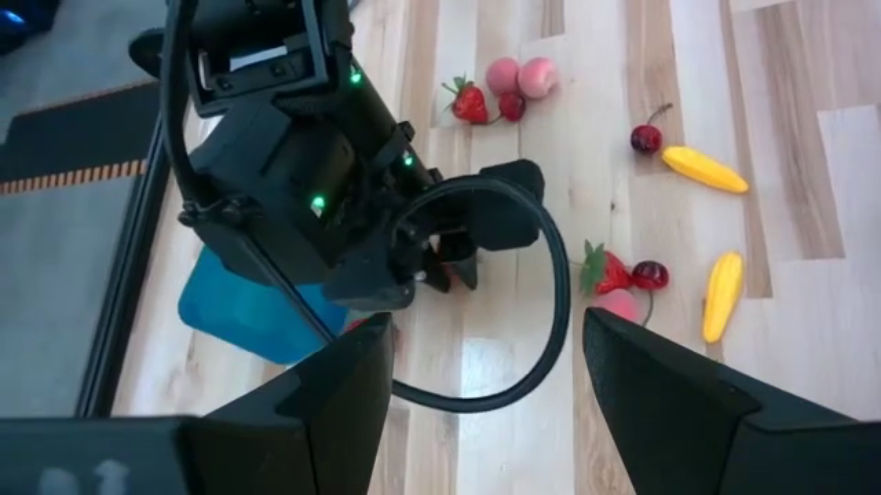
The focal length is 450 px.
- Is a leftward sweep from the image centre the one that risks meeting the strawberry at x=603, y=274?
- No
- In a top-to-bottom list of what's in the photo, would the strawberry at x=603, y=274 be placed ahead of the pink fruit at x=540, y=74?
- No
